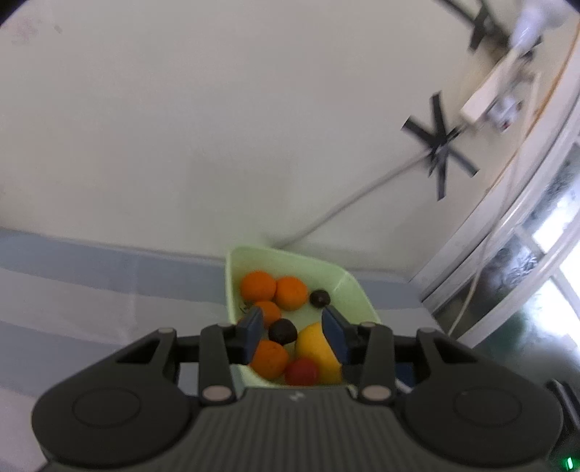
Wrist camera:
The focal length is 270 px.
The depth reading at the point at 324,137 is 10.4 in.
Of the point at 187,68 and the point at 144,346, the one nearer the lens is the point at 144,346.
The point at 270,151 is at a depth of 10.0 in.
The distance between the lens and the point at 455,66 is 9.3 in.
